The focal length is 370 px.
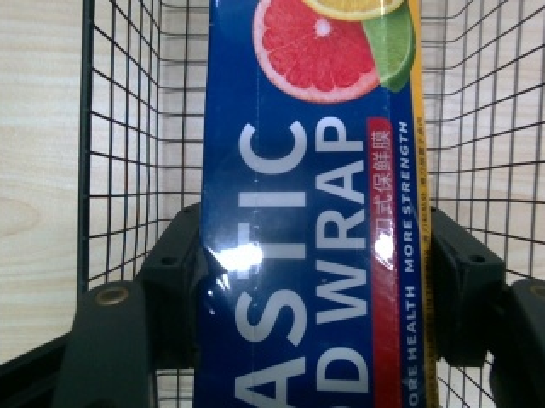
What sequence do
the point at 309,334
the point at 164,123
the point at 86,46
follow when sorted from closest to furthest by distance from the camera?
the point at 309,334 → the point at 86,46 → the point at 164,123

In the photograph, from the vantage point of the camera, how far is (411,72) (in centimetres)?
7.2

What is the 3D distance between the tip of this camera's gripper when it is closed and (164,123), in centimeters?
10.2

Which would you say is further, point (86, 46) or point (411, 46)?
point (86, 46)

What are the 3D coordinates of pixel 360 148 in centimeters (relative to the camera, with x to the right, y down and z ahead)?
(1.7, -1.1, 7.1)

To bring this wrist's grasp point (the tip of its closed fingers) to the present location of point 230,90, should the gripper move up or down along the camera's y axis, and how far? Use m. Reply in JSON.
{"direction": "up", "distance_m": 0.030}

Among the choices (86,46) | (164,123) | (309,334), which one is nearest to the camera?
(309,334)

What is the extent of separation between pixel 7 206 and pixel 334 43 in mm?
182

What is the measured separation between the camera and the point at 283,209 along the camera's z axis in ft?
0.231

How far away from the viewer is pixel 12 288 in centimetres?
18.2

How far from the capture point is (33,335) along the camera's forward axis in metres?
0.185

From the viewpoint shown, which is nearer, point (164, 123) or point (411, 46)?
point (411, 46)

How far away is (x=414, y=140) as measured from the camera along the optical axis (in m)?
0.071

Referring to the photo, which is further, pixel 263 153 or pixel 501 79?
pixel 501 79

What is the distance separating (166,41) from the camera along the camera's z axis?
17.9 centimetres

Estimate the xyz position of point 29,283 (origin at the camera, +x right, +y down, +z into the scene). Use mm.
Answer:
(-121, 40, 183)

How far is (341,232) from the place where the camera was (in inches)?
2.74

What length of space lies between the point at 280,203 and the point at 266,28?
35 mm

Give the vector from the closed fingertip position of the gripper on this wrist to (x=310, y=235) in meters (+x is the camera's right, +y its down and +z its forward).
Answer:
(-0.002, -0.002, -0.044)

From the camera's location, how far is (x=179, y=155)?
0.593 ft

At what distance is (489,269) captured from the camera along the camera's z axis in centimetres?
6.7

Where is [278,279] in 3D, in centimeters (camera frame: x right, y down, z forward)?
(0.1, 1.4, 6.9)

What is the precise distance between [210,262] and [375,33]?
0.183 feet

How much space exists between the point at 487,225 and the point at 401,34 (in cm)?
13.7

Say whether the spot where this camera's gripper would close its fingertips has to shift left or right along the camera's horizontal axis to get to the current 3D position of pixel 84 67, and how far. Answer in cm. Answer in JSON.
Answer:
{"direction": "left", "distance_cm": 6.4}

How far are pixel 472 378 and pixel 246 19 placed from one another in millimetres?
205
